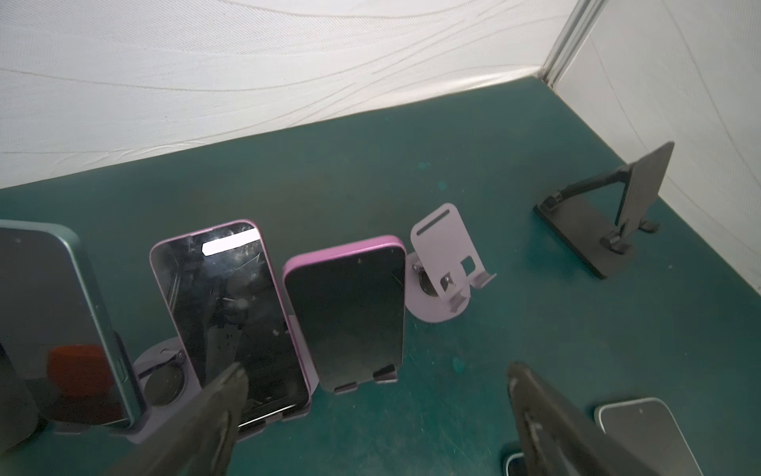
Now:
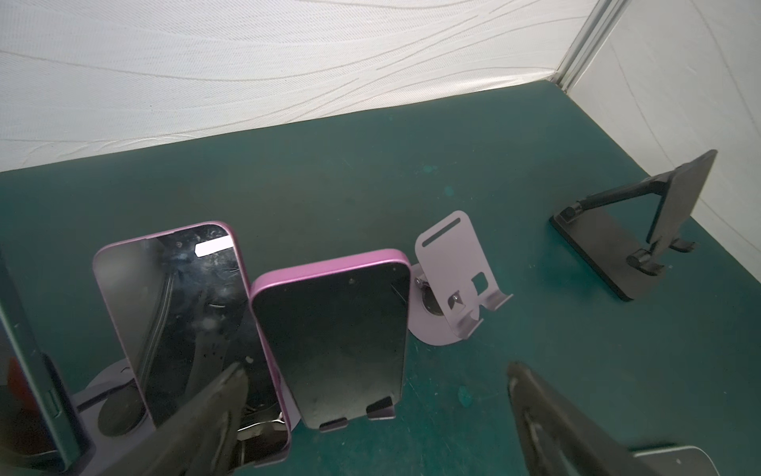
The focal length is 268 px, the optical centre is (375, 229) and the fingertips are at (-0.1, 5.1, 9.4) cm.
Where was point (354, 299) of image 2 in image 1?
[361, 278]
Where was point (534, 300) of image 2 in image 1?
[519, 280]
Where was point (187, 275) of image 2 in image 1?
[224, 264]
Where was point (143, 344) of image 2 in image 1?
[191, 322]
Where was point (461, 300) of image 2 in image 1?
[452, 280]
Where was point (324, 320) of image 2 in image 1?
[337, 294]
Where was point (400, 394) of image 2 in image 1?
[401, 363]
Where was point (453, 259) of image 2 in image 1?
[444, 246]
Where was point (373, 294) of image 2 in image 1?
[376, 274]
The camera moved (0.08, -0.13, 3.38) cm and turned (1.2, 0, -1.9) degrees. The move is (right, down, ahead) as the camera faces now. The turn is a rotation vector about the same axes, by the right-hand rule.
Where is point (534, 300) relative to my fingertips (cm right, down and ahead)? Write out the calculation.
Match in image 1: (519, 280)
Lens distortion: small
With the camera's turn undone = (519, 280) rotated by (-1.2, 0, 1.9) degrees = (518, 291)
Disparity in x = 518 - 534 = -16 px
Pixels from centre = 518 - 375 = 143 px
Depth = (focal length × move right - pixels from centre × move ahead) / disparity = (268 × 0.08 - 143 × 3.38) / (-16) = (21.44 - 483.34) / (-16) = -461.9 / (-16) = 28.9 cm
Right of the camera ≈ 17.2 cm
Down from the camera ≈ 7.2 cm
From the fingertips = (right, down, depth) - fingertips = (17.2, 7.2, 28.9) - (-0.1, 5.1, 9.4) = (17.3, 2.1, 19.5) cm
Is that point where the fingertips would close? no
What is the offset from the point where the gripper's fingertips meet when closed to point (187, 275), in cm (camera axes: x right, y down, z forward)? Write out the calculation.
Match in image 1: (224, 264)
Lens distortion: small
With the camera's turn undone = (224, 264) rotated by (-1.2, 0, 1.9) degrees = (222, 265)
Disparity in x = 222 - 187 = 35 px
Pixels from centre = 222 - 375 = -153 px
Depth = (focal length × move right - pixels from centre × move ahead) / disparity = (268 × 0.08 - (-153) × 3.38) / 35 = (21.44 - (-517.14)) / 35 = 538.58 / 35 = 15.4 cm
Right of the camera = (x - centre x) × depth / focal length = (187 - 375) × 15.4 / 268 = -10.8 cm
Down from the camera = (y - centre y) × depth / focal length = (275 - 229) × 15.4 / 268 = 2.6 cm
From the fingertips = (right, down, depth) - fingertips = (-10.8, 2.6, 15.4) - (-0.1, 5.1, 9.4) = (-10.7, -2.5, 6.0) cm
Is that point where the fingertips would close? no
